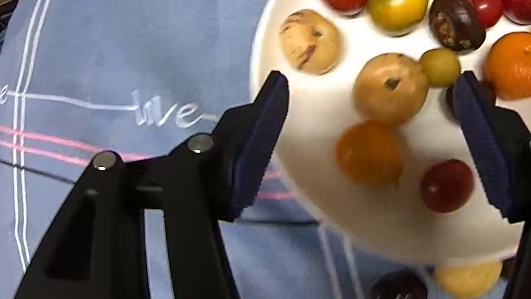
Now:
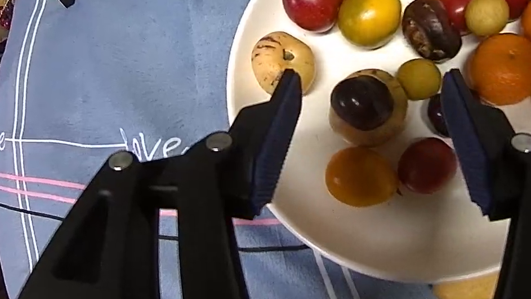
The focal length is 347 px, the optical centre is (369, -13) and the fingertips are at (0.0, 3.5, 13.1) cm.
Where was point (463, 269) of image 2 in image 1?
[465, 254]
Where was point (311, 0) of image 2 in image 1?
out of view
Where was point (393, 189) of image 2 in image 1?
[405, 172]
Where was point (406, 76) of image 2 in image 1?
[428, 63]
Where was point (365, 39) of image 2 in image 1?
[393, 24]
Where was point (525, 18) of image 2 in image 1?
out of view
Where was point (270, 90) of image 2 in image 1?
[295, 64]
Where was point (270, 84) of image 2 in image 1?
[296, 58]
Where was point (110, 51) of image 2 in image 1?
[130, 16]
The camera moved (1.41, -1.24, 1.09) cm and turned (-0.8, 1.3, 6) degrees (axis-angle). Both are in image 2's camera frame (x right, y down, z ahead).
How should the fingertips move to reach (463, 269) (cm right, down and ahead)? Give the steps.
Match in image 1: (465, 254)
Lens distortion: too large to triangulate
Depth ≈ 12.9 cm
Right of the camera ≈ 4.8 cm
Down from the camera ≈ 14.5 cm
From the fingertips = (right, down, depth) - fingertips = (4.8, 14.5, 12.9) - (0.0, 3.5, 13.1) = (4.8, 11.0, -0.2) cm
Between the fingers? no
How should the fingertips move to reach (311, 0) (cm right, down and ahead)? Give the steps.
Match in image 1: out of view, so can't triangulate
Depth ≈ 21.2 cm
Right of the camera = (x - centre x) * depth / focal length = (311 - 369) * 21.2 / 347 = -3.5 cm
Down from the camera = (y - centre y) * depth / focal length = (0 - (-13)) * 21.2 / 347 = 0.8 cm
From the fingertips = (right, down, depth) - fingertips = (-3.5, 0.8, 21.2) - (0.0, 3.5, 13.1) = (-3.5, -2.7, 8.1) cm
Between the fingers? no
